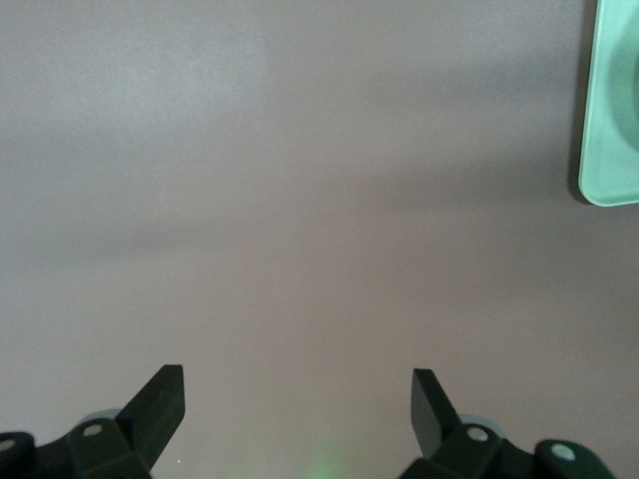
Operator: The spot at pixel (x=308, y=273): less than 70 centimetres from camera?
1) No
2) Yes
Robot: 2
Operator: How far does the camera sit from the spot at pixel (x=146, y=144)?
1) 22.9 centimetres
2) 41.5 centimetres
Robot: 2
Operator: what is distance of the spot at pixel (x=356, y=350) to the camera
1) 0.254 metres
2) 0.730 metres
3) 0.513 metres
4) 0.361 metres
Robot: 3
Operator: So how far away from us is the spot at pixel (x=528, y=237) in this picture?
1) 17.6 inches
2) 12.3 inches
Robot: 1
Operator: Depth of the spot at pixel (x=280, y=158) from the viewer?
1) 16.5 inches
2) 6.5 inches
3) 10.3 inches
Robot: 1
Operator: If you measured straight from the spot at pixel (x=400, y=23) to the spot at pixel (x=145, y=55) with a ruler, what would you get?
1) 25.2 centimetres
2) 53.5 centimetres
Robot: 1
